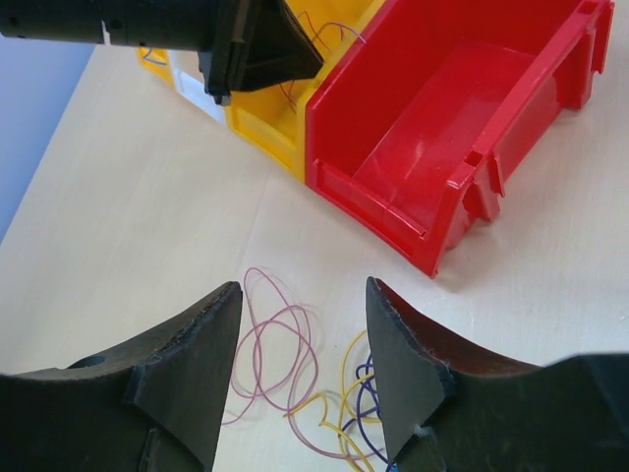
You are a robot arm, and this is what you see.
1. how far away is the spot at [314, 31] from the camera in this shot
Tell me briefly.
Roughly 14.0 inches from the viewpoint.
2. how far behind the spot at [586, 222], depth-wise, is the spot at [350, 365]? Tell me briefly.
1.6 inches more distance.
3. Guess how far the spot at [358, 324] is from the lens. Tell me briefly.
Looks like 10.7 inches.
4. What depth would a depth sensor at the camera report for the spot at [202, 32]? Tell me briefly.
Close to 9.0 inches.
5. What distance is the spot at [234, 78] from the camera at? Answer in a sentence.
It's about 10.3 inches away.
